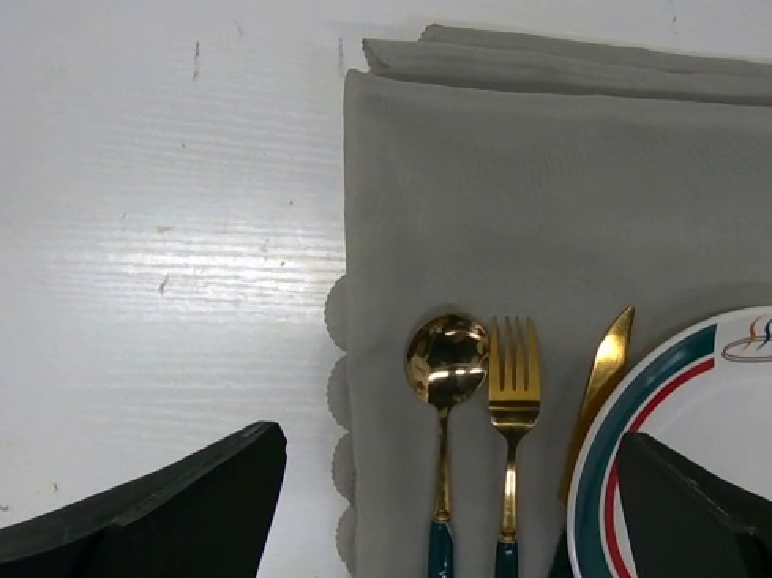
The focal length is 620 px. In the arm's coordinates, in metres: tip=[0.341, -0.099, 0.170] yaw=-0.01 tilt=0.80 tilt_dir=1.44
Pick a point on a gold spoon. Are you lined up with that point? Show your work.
Gold spoon: pixel (449, 349)
Where the gripper would land if it went straight down: (422, 381)
Gap right in the image ≈ 0.012 m
Gap up in the image ≈ 0.015 m
Image right, in the arm's axes = (cos(yaw), sin(yaw)) = (cos(-0.01), sin(-0.01)) = (1.000, -0.010)
Image up, in the arm's axes = (-sin(yaw), cos(yaw)) = (0.010, 1.000)
Move = gap right * image right + gap up * image up = 0.012 * (1.000, -0.010) + 0.015 * (0.010, 1.000) = (0.012, 0.015) m
Goal = tip + move = (0.341, -0.099) + (0.012, 0.015) = (0.353, -0.084) m
Length of the move = sqrt(0.012^2 + 0.015^2) = 0.019 m
Lined up (within 0.02 m)? 0.019 < 0.02, so yes
